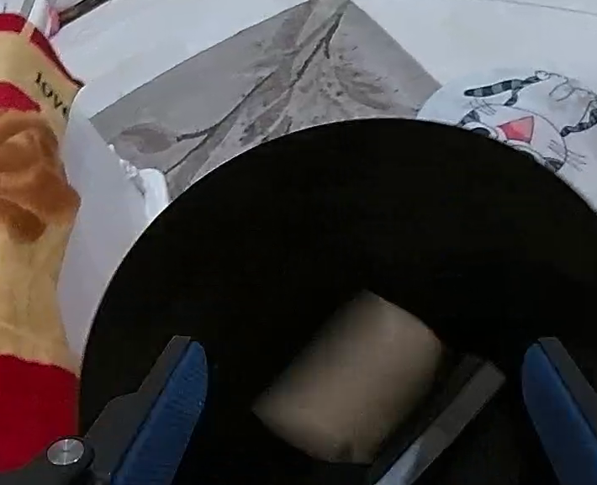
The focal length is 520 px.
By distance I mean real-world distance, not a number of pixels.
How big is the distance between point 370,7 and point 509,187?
100.6cm

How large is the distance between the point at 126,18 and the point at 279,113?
30.80 inches

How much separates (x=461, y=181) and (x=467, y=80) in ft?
1.66

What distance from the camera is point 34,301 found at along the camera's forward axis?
0.772ft

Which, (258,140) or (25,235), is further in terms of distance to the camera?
(258,140)

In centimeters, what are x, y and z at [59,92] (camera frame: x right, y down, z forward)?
(-21.2, -12.7, 40.7)

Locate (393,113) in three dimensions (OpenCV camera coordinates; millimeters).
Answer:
(160, -220, 861)

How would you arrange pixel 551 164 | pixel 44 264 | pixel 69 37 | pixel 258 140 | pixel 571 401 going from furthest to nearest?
pixel 69 37
pixel 258 140
pixel 551 164
pixel 44 264
pixel 571 401

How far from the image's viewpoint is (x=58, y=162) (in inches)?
12.37

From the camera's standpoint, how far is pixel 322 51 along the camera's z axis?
1011 mm

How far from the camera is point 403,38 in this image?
3.179 feet

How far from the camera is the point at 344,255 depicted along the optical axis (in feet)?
0.83

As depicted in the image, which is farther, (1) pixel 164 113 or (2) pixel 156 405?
(1) pixel 164 113

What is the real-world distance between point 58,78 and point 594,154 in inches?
22.40

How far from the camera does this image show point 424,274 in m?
0.25

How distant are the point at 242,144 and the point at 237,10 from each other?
497 millimetres

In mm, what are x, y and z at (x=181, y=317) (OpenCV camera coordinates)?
(-53, 34, 228)

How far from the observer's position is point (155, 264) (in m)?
0.22

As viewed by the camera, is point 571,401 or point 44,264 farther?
point 44,264

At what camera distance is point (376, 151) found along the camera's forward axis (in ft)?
0.70

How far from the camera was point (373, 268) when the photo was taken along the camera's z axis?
0.838ft

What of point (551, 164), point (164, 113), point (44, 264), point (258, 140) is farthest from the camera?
point (164, 113)

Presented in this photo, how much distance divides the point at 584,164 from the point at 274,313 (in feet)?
1.44
